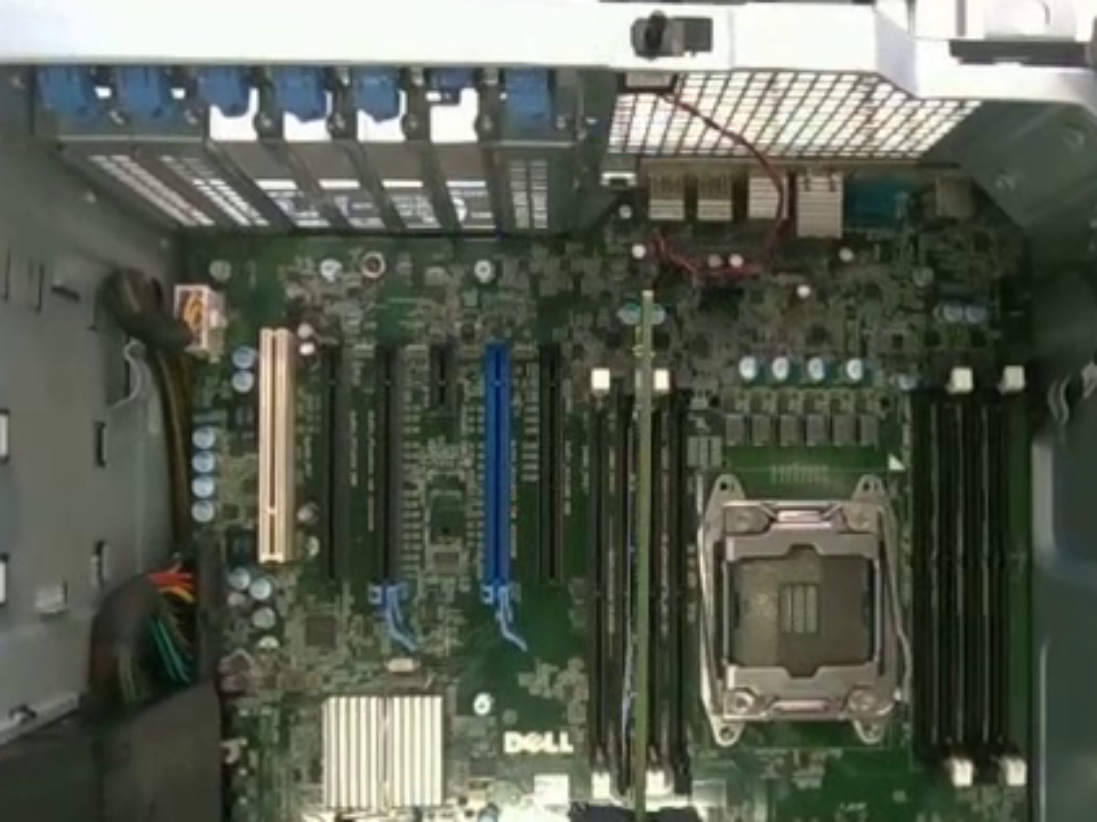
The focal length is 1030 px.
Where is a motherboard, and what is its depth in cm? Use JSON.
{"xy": [465, 501], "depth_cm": 39.1}
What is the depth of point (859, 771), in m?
0.395
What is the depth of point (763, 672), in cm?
38.9
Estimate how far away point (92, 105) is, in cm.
27.6
